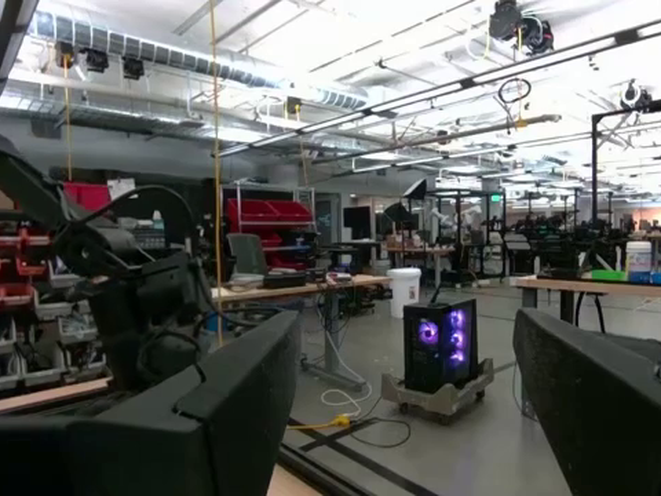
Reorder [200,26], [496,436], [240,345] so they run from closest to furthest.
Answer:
[240,345] → [496,436] → [200,26]

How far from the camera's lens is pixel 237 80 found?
12.654 feet

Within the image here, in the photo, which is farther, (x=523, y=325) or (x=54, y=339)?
(x=54, y=339)

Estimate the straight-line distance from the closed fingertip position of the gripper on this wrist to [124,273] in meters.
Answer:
0.482

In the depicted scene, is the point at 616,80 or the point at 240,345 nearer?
the point at 240,345

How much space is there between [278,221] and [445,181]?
2.171m

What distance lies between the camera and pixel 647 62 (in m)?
3.646

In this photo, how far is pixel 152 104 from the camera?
435.6 centimetres

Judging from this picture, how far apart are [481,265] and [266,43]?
2975mm

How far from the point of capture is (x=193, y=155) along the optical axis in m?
4.905

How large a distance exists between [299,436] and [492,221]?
3.316 metres

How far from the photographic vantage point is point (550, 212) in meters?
4.584

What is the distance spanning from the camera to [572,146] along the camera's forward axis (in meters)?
4.624

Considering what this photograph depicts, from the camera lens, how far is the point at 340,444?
2.109 metres

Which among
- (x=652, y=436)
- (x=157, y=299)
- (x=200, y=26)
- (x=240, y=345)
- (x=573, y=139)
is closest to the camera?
(x=652, y=436)

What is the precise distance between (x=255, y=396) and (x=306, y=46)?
4.154m

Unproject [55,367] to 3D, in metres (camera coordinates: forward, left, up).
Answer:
(2.105, 1.244, -0.542)

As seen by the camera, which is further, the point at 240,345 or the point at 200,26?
the point at 200,26

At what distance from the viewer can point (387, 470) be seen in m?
1.859

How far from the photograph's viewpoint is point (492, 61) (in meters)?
3.750

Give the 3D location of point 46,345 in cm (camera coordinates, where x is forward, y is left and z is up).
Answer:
(210.3, 128.5, -44.1)

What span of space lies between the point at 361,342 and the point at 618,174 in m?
2.890

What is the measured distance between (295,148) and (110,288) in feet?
15.290

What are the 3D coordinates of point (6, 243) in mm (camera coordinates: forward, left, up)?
(1957, 1355, 20)

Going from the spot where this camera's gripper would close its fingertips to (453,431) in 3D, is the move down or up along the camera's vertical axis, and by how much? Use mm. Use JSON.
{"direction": "down", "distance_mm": 889}

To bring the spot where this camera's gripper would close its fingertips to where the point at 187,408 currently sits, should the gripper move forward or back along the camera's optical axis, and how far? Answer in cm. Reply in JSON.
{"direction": "back", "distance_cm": 4.7}

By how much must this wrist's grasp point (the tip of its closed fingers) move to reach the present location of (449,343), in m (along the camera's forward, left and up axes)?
(2.248, -0.625, -0.495)
